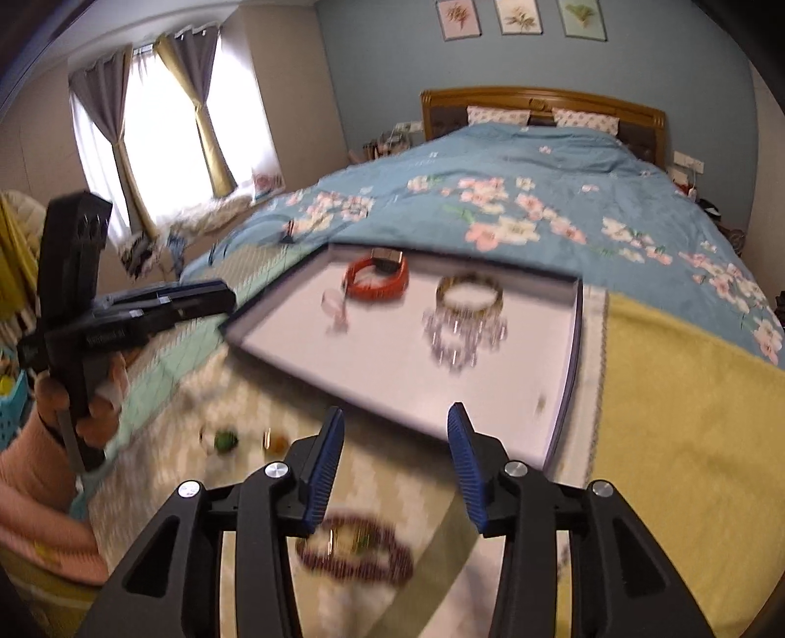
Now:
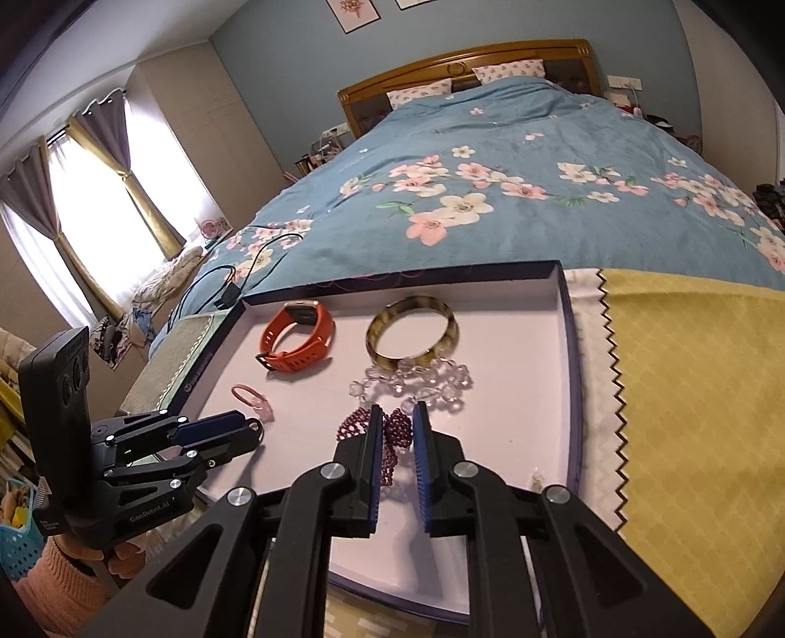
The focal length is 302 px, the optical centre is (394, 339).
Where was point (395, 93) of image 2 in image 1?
[475, 109]
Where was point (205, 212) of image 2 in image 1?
[263, 165]
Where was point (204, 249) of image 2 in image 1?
[253, 199]
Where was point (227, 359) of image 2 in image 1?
[303, 284]
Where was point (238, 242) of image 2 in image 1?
[298, 200]
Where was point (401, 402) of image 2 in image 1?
[455, 339]
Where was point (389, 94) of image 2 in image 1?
[469, 109]
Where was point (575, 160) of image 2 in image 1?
[619, 219]
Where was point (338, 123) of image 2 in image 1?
[413, 121]
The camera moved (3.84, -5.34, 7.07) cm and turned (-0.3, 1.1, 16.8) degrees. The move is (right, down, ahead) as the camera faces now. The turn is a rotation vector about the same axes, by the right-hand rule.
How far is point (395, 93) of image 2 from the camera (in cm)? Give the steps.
Match in image 1: (475, 109)
Lens distortion: too large to triangulate
Depth by eye ≈ 149.8 cm
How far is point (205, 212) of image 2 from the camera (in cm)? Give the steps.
Match in image 1: (263, 165)
Lens distortion: too large to triangulate
Depth by eye ≈ 202.7 cm
